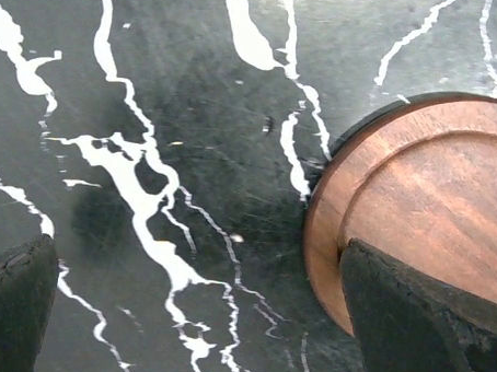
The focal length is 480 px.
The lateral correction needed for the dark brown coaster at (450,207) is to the right.
